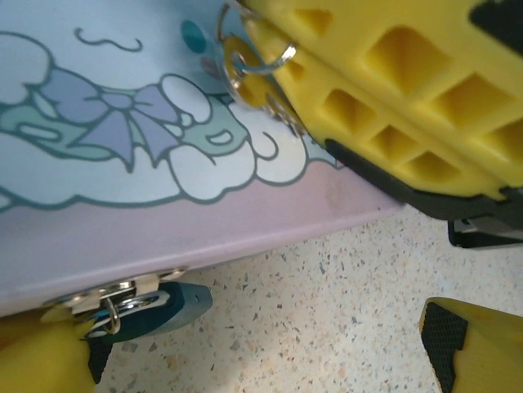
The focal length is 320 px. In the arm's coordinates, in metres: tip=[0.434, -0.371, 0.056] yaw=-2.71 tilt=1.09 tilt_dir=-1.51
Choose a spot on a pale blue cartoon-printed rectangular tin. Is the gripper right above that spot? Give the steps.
Pale blue cartoon-printed rectangular tin: at (136, 171)
Spot straight below the gripper: (206, 325)
Gap right in the picture ~ -0.049 m
Gap up in the picture ~ 0.011 m
Picture right, in the arm's axes = (cos(yaw), sin(yaw)) = (cos(-2.71), sin(-2.71)) = (-0.908, -0.418)
Picture up, in the arm's axes = (-sin(yaw), cos(yaw)) = (0.418, -0.908)
Move = gap right * picture right + gap up * picture up = -0.049 * (-0.908, -0.418) + 0.011 * (0.418, -0.908) = (0.049, 0.010) m
New position = tip + move = (0.434, -0.371) + (0.049, 0.010) = (0.483, -0.361) m
Length of the move = sqrt(0.049**2 + 0.010**2) = 0.050 m
Lined up (within 0.02 m)? 0.050 >= 0.02, so no
